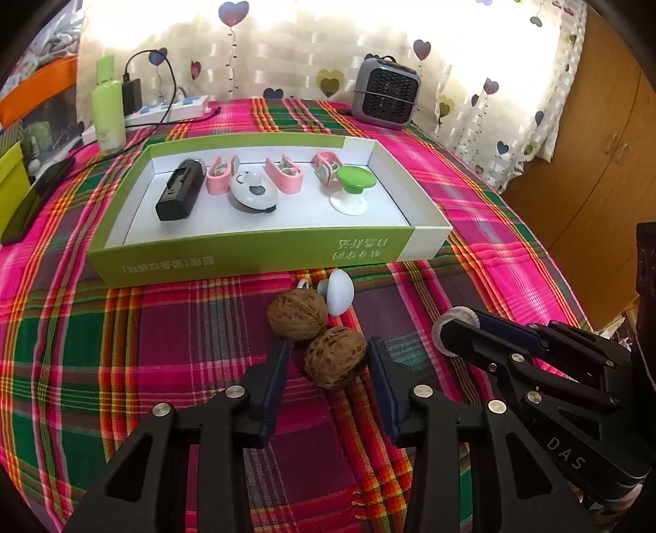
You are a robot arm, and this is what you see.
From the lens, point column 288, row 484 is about 0.086 meters away.
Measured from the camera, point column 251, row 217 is 0.182 meters away.
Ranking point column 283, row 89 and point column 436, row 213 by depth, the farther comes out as point column 283, row 89.
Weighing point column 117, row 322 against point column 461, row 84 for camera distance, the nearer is point column 117, row 322.
